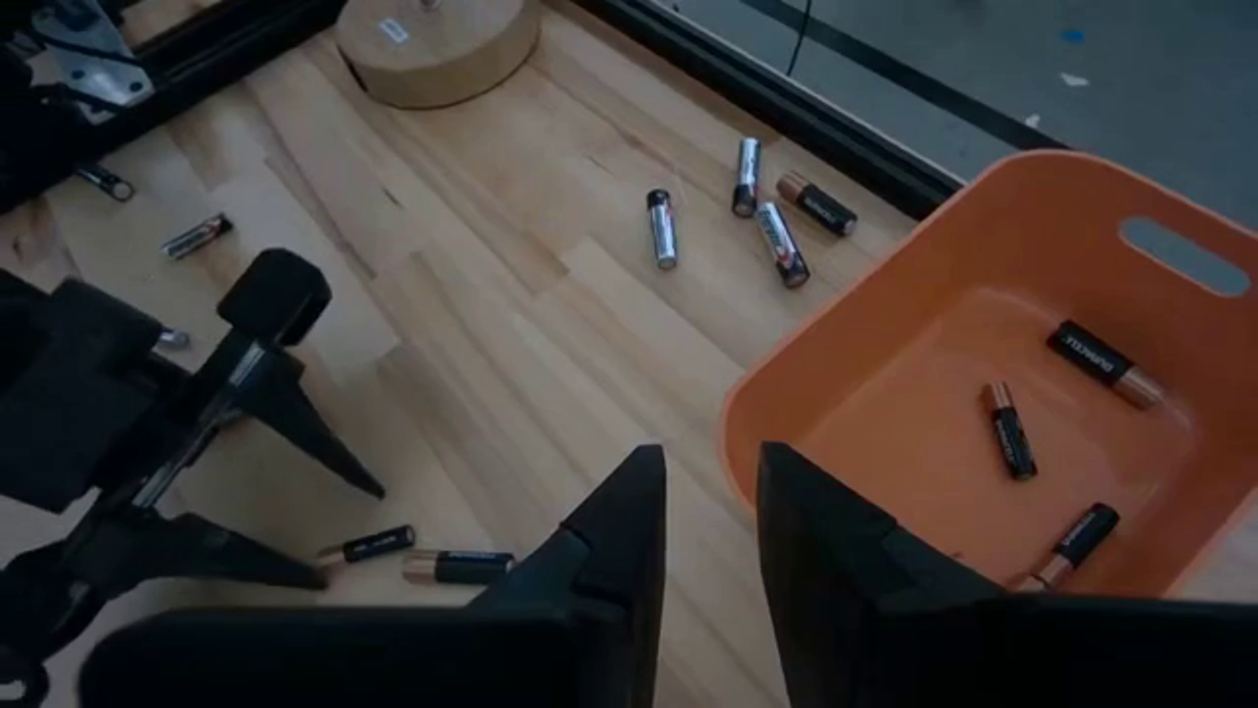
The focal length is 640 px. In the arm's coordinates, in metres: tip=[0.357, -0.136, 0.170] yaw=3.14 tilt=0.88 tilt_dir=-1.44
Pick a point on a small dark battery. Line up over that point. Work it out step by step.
Small dark battery: at (1011, 435)
Where the gripper would land: (726, 610)
Error right in the image: about 0.126 m
Error up in the image: about 0.067 m
Image right, in the arm's axes = (cos(yaw), sin(yaw)) = (cos(3.14), sin(3.14)) = (-1.000, 0.002)
Image up, in the arm's axes = (-sin(yaw), cos(yaw)) = (-0.002, -1.000)
Move = error right * image right + error up * image up = 0.126 * (-1.000, 0.002) + 0.067 * (-0.002, -1.000) = (-0.126, -0.067) m
New position = tip + move = (0.357, -0.136) + (-0.126, -0.067) = (0.231, -0.203) m
Distance to move = sqrt((-0.126)^2 + (-0.067)^2) = 0.143 m
Lined up already (within 0.02 m)? 0.143 >= 0.02, so no
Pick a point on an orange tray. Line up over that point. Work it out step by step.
Orange tray: at (1015, 262)
Where the gripper would land: (726, 610)
Error right in the image: about 0.145 m
Error up in the image: about 0.147 m
Image right, in the arm's axes = (cos(yaw), sin(yaw)) = (cos(3.14), sin(3.14)) = (-1.000, 0.002)
Image up, in the arm's axes = (-sin(yaw), cos(yaw)) = (-0.002, -1.000)
Move = error right * image right + error up * image up = 0.145 * (-1.000, 0.002) + 0.147 * (-0.002, -1.000) = (-0.145, -0.147) m
New position = tip + move = (0.357, -0.136) + (-0.145, -0.147) = (0.212, -0.283) m
Distance to move = sqrt((-0.145)^2 + (-0.147)^2) = 0.206 m
Lined up already (within 0.02 m)? 0.206 >= 0.02, so no
